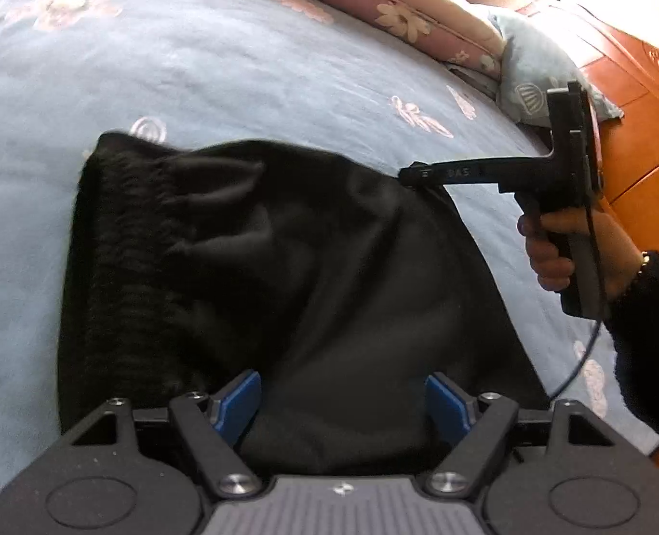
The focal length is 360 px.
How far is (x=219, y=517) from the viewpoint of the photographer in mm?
48

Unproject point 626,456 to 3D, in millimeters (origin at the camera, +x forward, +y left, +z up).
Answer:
(51, -66, -40)

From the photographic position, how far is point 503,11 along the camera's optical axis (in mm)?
911

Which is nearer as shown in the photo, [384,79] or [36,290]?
[36,290]

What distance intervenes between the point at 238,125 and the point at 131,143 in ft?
0.39

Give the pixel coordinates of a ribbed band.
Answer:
(130,269)

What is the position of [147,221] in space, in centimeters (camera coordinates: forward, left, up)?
(14.6, 8.1, 2.2)

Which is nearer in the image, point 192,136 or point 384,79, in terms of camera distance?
point 192,136

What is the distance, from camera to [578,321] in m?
0.40

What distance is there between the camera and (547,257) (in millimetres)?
243

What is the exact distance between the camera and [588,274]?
8.89 inches

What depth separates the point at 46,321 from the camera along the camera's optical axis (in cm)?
12.8

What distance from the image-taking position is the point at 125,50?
0.26 meters

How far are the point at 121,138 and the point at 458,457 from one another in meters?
0.21

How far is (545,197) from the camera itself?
0.23 metres

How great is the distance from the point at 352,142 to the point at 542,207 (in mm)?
188

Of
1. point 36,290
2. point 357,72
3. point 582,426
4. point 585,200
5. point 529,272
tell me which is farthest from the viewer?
point 357,72

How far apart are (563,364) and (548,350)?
0.109 ft
